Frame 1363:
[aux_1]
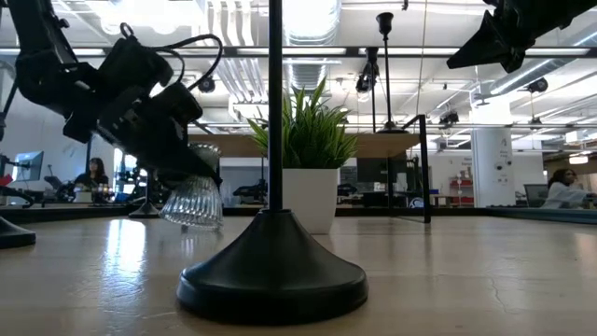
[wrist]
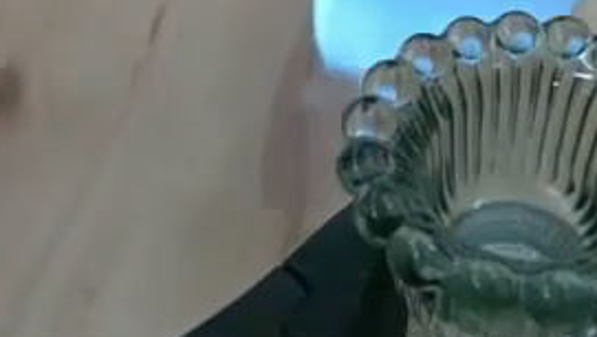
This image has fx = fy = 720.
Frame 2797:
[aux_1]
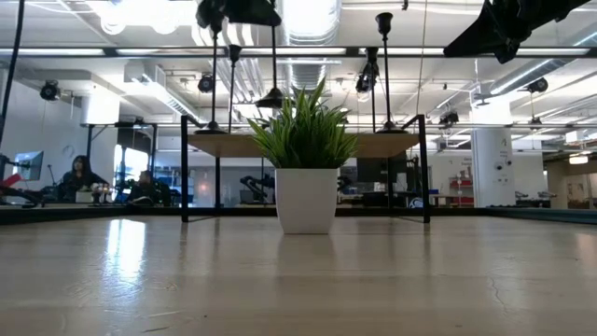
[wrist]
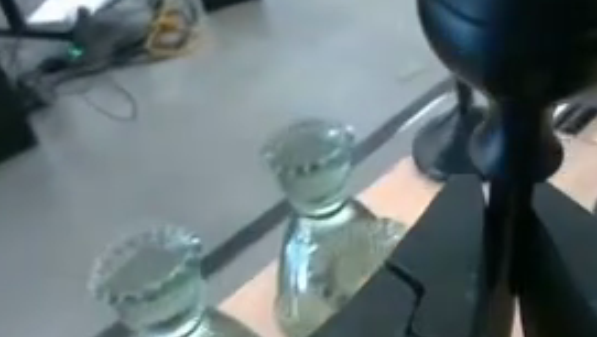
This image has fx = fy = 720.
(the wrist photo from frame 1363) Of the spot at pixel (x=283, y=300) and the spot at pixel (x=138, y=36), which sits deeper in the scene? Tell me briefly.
The spot at pixel (x=138, y=36) is farther.
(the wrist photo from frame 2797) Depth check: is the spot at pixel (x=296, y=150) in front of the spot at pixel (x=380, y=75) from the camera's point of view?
yes
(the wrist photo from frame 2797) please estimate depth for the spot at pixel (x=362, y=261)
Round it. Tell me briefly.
25 cm or so.
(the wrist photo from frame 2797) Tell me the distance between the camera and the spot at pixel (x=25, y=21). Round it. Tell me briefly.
Close to 319 cm.
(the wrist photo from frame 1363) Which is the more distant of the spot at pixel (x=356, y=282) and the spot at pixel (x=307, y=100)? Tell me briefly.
My answer is the spot at pixel (x=307, y=100).
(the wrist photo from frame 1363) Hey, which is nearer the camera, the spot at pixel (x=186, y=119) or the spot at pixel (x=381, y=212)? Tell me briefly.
It looks like the spot at pixel (x=381, y=212) is nearer.
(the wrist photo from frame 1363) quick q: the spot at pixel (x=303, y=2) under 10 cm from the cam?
no
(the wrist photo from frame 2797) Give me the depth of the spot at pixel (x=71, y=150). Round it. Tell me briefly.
256 cm or so.
